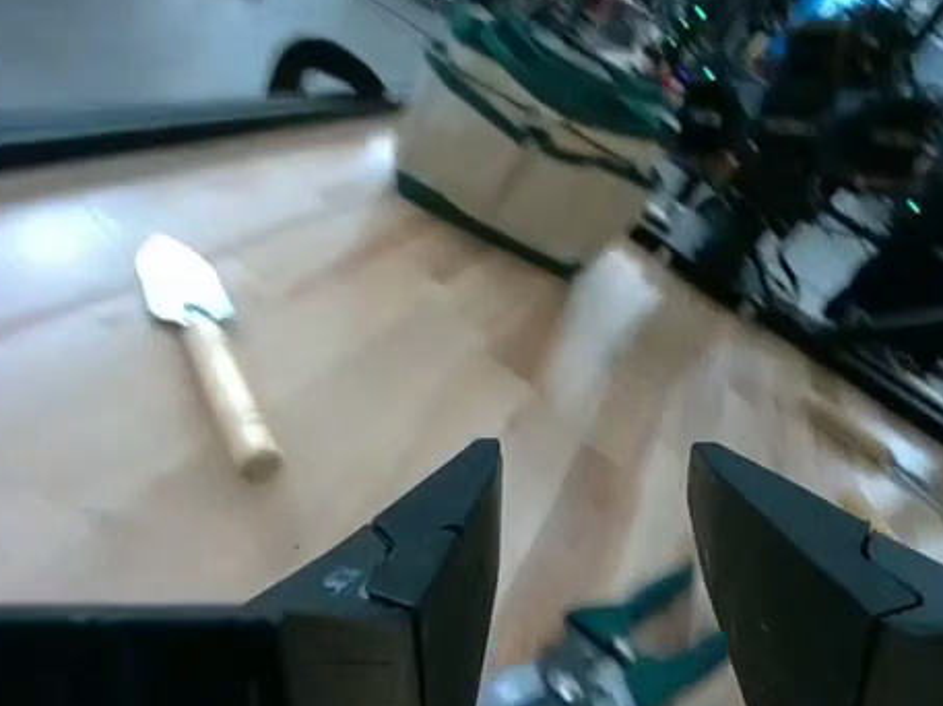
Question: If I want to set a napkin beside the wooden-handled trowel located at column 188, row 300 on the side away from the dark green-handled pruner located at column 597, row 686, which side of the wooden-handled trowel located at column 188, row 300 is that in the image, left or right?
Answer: Left.

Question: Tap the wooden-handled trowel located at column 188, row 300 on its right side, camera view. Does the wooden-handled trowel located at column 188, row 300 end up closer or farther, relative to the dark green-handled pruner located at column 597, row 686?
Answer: Farther.

